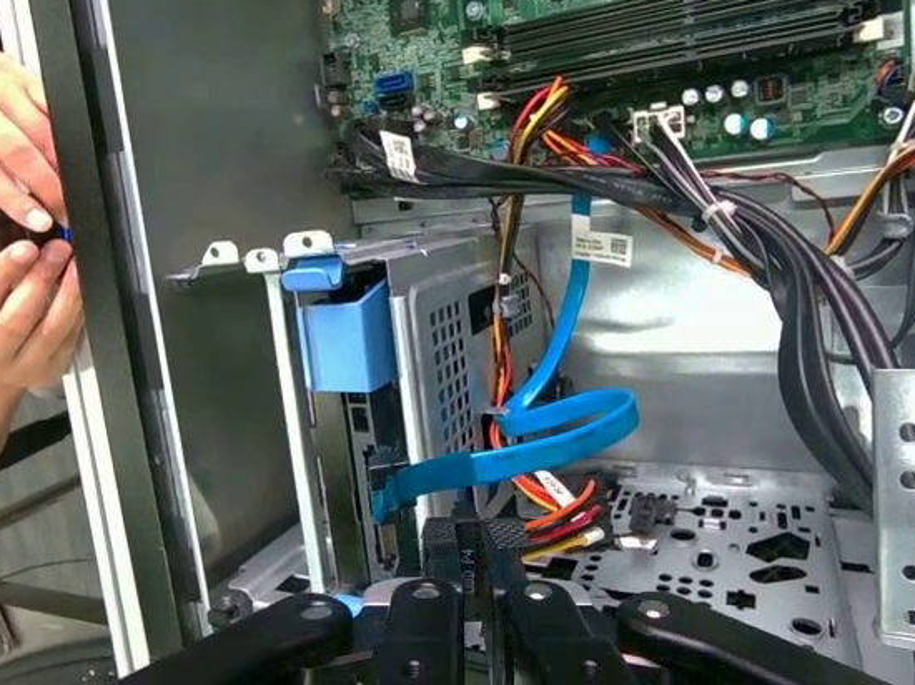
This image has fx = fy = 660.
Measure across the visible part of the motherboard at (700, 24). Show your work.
Actual span ≈ 24.5 cm
Endpoints: (326, 24), (905, 24)
Span in the image = 905 - 326 = 579 px
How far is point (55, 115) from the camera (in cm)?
20.4
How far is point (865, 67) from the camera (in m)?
0.239
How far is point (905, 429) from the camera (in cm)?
13.0
